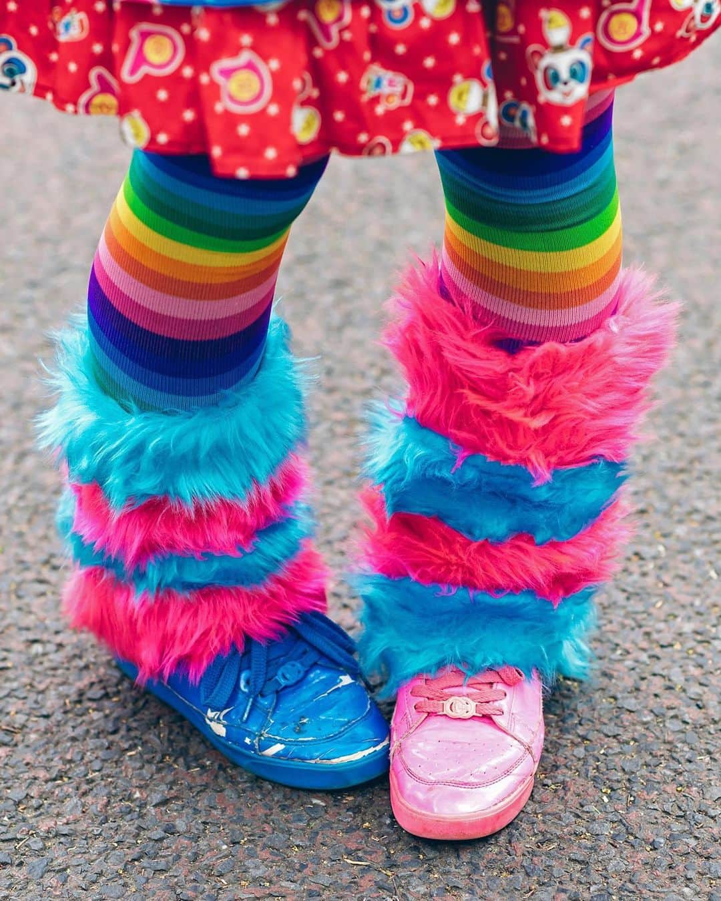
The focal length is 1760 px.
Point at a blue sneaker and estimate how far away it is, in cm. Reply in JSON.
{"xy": [288, 707], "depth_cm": 115.7}
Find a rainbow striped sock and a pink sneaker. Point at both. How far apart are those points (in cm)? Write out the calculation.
Rainbow striped sock: at (188, 280), depth ~ 103.4 cm
Pink sneaker: at (464, 751), depth ~ 112.2 cm
Offset in the image plane ~ 33.7 cm
Depth offset = 112.2 - 103.4 = 8.8 cm
Straight-line distance = sqrt(offset in the image plane**2 + depth offset**2) = sqrt(33.7**2 + 8.8**2) = 34.8 cm
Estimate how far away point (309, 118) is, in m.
0.928
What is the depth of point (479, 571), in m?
1.129
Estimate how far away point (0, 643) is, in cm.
128.5
